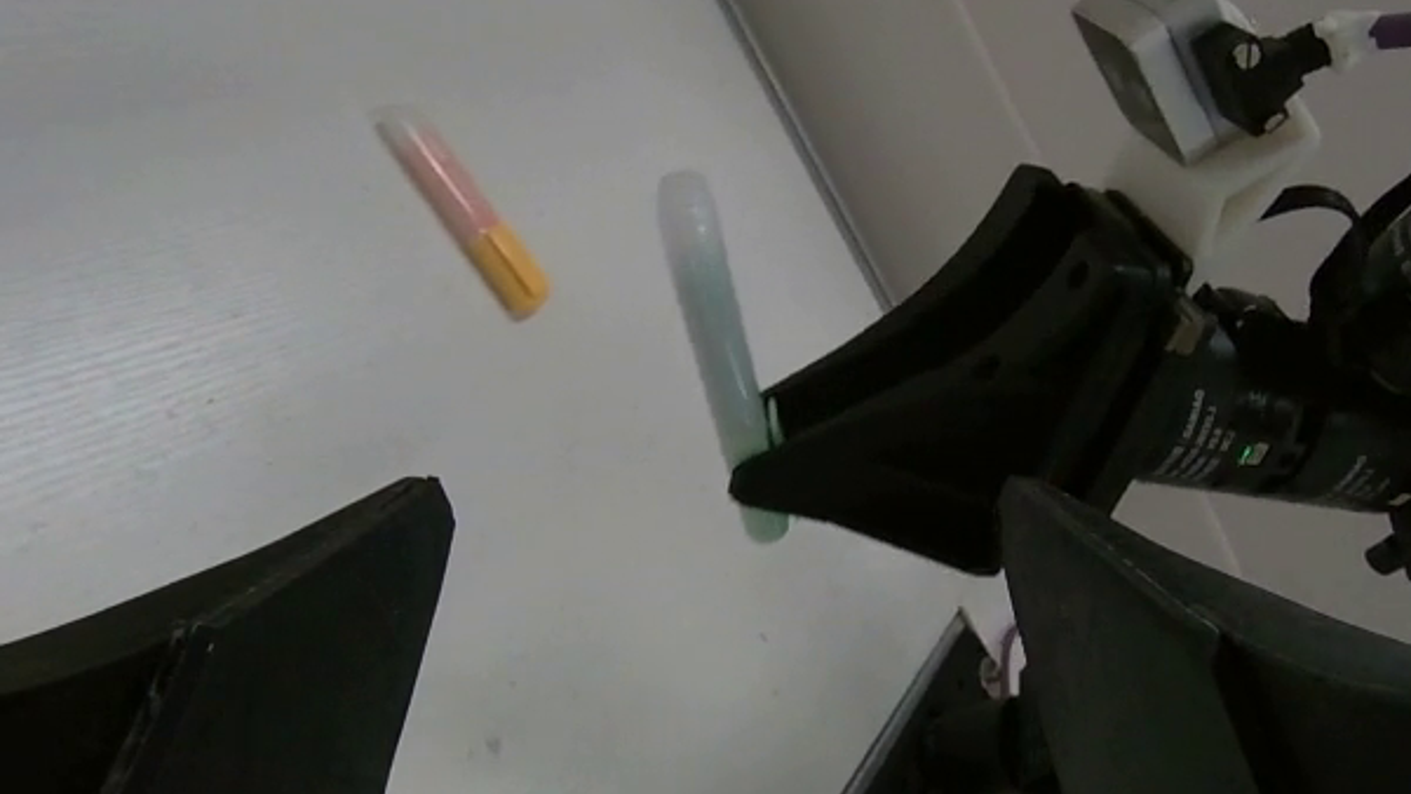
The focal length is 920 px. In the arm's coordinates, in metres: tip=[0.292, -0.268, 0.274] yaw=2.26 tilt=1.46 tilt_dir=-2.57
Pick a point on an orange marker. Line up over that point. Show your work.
Orange marker: at (414, 144)
Where the gripper would land: (201, 717)
Offset right in the picture ≈ 0.020 m
Offset up in the picture ≈ 0.275 m
Picture right, in the arm's axes = (cos(yaw), sin(yaw)) = (cos(2.26), sin(2.26)) = (-0.636, 0.772)
Picture up, in the arm's axes = (-sin(yaw), cos(yaw)) = (-0.772, -0.636)
Move = offset right × picture right + offset up × picture up = 0.020 × (-0.636, 0.772) + 0.275 × (-0.772, -0.636) = (-0.225, -0.159) m
Target = tip + move = (0.292, -0.268) + (-0.225, -0.159) = (0.067, -0.427) m
Length of the move = √((-0.225)² + (-0.159)²) = 0.276 m
Already lined up (within 0.02 m)? 0.276 ≥ 0.02, so no
